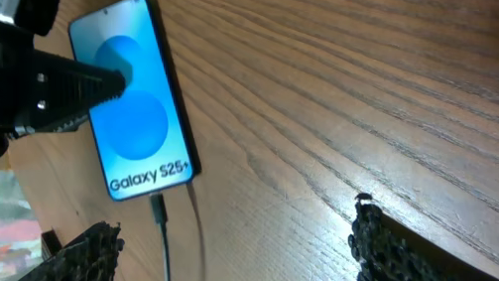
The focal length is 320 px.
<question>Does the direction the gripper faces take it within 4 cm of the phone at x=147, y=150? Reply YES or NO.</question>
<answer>NO</answer>
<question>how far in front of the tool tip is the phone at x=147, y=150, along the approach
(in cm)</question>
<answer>15.6</answer>
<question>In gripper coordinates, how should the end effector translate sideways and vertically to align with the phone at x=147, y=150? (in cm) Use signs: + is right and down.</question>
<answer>[-6.2, 5.6]</answer>
